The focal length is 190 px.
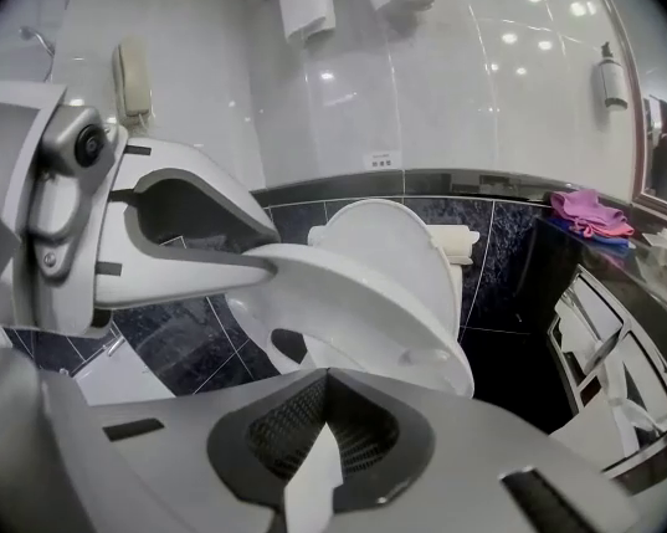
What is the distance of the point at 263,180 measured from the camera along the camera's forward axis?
0.61 m

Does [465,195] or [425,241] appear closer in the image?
[425,241]

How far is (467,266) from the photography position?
0.46 meters

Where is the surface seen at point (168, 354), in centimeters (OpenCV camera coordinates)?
(-41.5, 21.9, 35.0)

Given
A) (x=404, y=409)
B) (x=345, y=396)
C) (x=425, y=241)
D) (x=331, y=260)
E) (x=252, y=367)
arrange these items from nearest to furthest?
(x=404, y=409)
(x=345, y=396)
(x=331, y=260)
(x=425, y=241)
(x=252, y=367)

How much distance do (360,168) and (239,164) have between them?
1.214 feet

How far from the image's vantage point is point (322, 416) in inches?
3.74

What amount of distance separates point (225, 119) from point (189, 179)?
56.3cm

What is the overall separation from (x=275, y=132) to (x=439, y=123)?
0.47 m

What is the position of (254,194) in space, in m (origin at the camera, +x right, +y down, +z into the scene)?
(-0.263, -0.241, 0.577)

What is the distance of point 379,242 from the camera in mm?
343

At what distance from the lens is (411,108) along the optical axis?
35.4 centimetres

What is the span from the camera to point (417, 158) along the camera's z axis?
404 mm

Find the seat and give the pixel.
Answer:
[358, 298]

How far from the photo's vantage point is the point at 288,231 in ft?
2.20

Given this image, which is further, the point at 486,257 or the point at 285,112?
the point at 285,112

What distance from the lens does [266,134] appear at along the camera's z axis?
1.737ft

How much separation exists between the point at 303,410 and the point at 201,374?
0.56 metres
